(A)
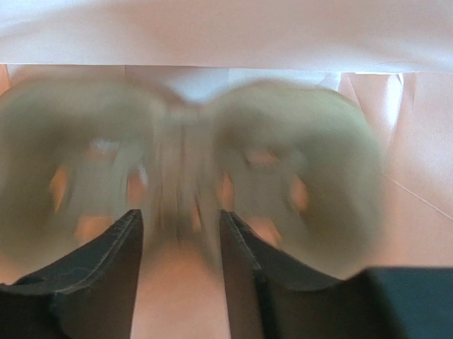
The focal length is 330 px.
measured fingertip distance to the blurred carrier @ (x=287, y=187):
6 cm
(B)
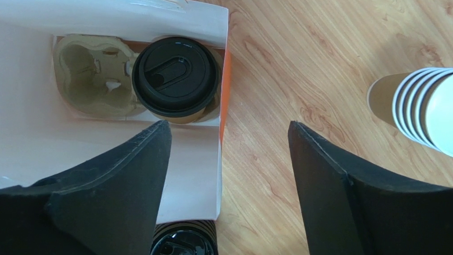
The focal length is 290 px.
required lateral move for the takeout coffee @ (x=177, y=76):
Left
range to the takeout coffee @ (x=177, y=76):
29 cm
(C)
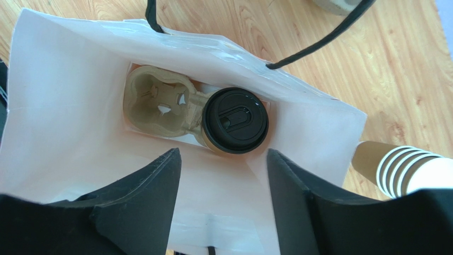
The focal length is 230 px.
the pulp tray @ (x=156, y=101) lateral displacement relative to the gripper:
Left 11 cm
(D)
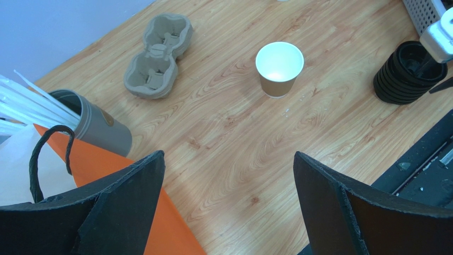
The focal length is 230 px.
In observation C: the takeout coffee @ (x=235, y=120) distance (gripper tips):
14 cm
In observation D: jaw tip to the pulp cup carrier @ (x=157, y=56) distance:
43 cm
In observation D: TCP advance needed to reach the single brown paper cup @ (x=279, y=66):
29 cm
